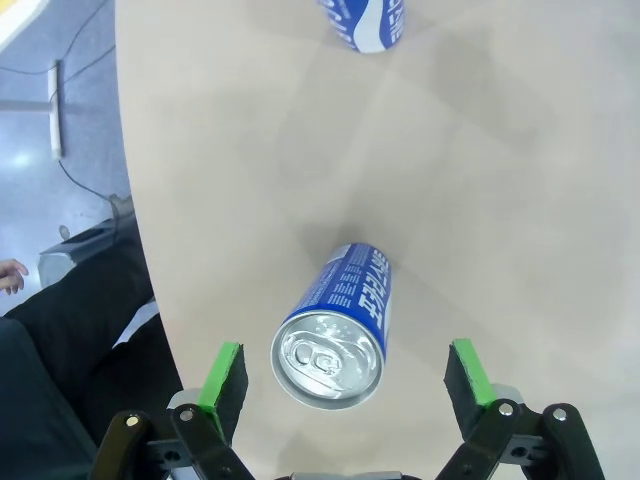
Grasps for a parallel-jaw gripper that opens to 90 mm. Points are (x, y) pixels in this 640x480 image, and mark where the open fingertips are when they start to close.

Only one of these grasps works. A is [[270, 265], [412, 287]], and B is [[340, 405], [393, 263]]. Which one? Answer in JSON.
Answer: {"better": "B", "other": "slips"}

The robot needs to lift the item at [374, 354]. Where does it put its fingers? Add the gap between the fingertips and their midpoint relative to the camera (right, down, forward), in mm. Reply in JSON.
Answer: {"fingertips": [[271, 306], [404, 357]], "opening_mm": 74, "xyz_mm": [10, 44, 184]}

